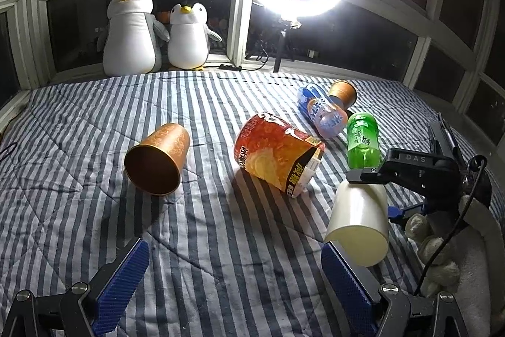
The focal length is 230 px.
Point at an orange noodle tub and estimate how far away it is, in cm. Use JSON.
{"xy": [277, 155], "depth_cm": 26.3}
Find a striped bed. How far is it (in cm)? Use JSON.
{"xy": [197, 256], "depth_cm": 22.9}
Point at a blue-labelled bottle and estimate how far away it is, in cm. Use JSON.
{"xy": [321, 111], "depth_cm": 39.6}
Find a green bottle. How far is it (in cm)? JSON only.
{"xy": [362, 140], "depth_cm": 33.3}
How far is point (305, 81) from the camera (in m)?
0.624
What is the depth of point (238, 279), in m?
0.216
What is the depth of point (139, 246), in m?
0.103
